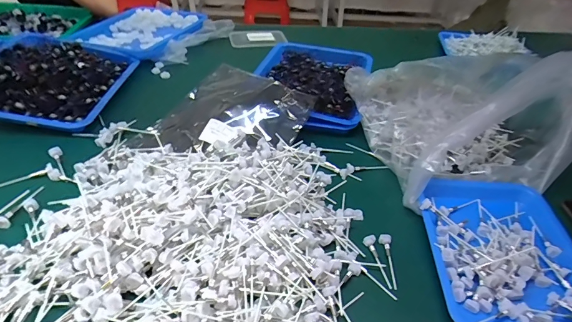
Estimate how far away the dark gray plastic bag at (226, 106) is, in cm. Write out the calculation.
Edges: (127, 139), (303, 124)
Actual size ~ 35.4 cm
Size in the image = sqrt((303 - 127)**2 + (139 - 124)**2) = 177 px
Focal length ~ 350 px
Distance = focal length * actual size / size in the image = 350 * 35.4 / 177 = 70.0 cm
